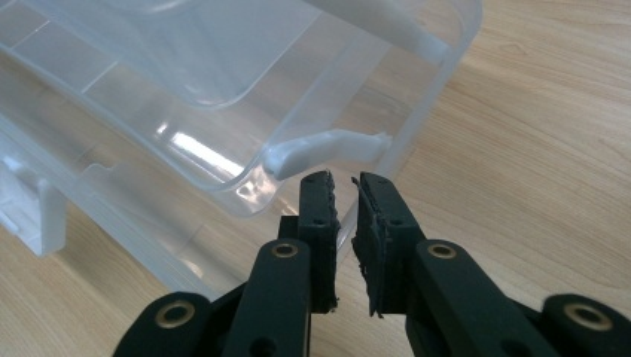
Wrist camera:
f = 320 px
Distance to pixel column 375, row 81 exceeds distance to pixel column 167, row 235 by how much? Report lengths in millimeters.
36 mm

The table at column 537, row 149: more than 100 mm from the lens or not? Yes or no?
yes

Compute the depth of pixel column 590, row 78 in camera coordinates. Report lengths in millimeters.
246 mm

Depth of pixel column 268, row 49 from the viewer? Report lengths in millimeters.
283 mm

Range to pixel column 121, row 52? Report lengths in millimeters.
301 mm

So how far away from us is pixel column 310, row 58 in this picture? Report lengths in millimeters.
276 mm

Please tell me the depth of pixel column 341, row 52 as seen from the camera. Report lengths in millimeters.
275 mm

